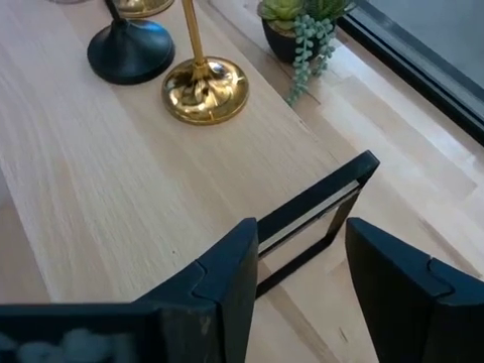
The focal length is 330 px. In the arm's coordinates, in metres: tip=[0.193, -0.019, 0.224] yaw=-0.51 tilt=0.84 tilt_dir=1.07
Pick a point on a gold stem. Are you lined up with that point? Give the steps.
Gold stem: pixel (195, 36)
Going straight down, the gripper lands at: (292, 311)
Error right in the picture: about -0.065 m
Error up in the picture: about 0.146 m
Picture right, in the arm's axes = (cos(yaw), sin(yaw)) = (cos(-0.51), sin(-0.51)) = (0.873, -0.488)
Picture up, in the arm's axes = (-sin(yaw), cos(yaw)) = (0.488, 0.873)
Move = error right * picture right + error up * picture up = -0.065 * (0.873, -0.488) + 0.146 * (0.488, 0.873) = (0.015, 0.159) m
Target = tip + move = (0.193, -0.019) + (0.015, 0.159) = (0.208, 0.140) m
Distance to move = sqrt(0.015^2 + 0.159^2) = 0.160 m
Lined up (within 0.02 m)? 0.160 >= 0.02, so no
